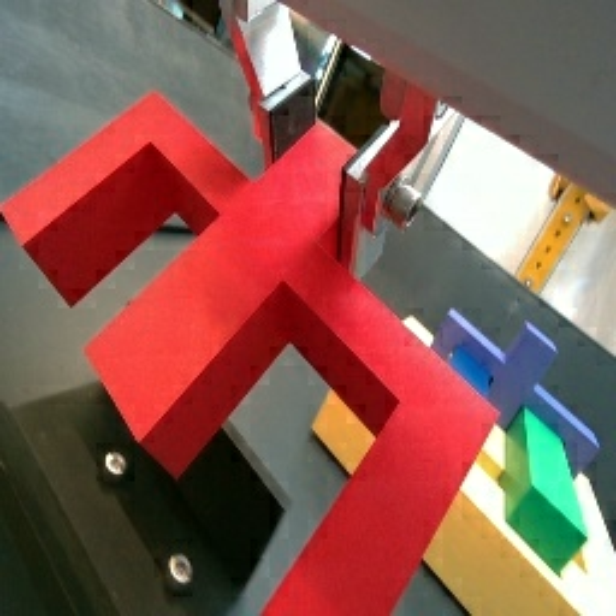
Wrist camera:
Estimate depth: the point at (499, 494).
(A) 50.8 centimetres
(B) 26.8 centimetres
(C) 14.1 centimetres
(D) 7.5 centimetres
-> B
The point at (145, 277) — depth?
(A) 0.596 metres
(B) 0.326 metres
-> B
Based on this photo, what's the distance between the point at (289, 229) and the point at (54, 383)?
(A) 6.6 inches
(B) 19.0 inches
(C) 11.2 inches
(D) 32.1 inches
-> A
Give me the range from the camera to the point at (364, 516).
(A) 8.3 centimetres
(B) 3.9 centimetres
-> A
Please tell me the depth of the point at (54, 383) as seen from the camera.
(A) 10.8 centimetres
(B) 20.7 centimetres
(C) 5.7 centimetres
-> B
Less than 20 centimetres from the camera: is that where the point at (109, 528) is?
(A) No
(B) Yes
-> B
